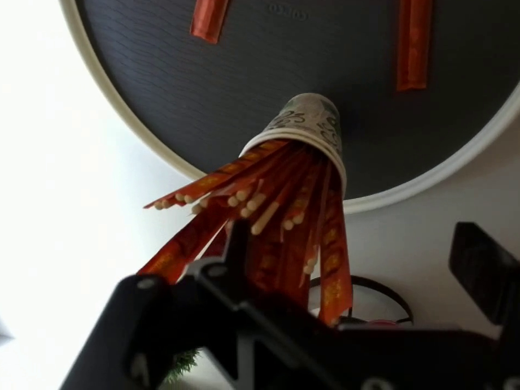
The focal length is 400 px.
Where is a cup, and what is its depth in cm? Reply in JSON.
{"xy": [308, 114], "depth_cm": 34.0}
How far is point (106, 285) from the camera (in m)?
0.68
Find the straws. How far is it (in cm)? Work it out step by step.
Position in the image: (273, 215)
Opposite edges: (167, 195), (345, 241)
Apparent span = √((345 − 167)² + (241 − 195)²) = 184 px
Actual span ≈ 10.7 cm
Distance from the camera = focal length × actual span ÷ apparent span = 400 × 10.7 ÷ 184 = 23.3 cm
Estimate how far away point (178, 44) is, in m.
0.40
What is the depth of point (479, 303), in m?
0.14
